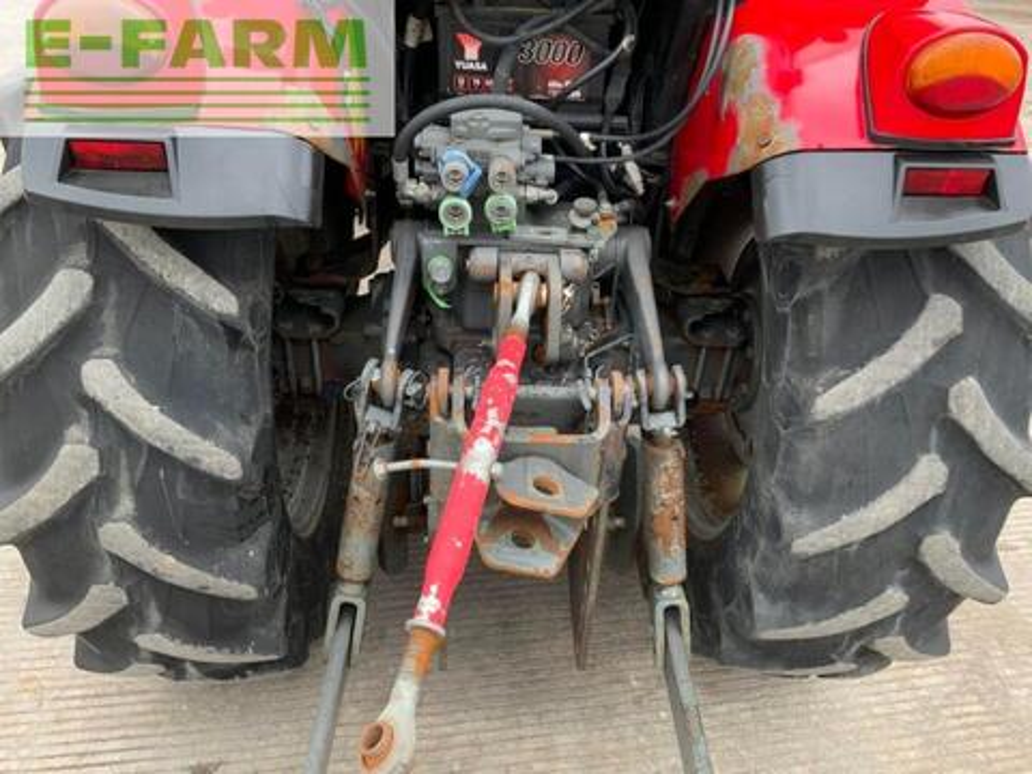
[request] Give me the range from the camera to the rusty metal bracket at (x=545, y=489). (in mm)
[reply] 2372 millimeters, roughly.
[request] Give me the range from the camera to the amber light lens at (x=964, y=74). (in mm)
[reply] 2168 millimeters, roughly.
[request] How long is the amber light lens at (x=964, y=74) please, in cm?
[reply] 17 centimeters, roughly.
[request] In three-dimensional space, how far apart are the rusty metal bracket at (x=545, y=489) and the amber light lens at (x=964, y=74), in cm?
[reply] That's roughly 91 centimeters.
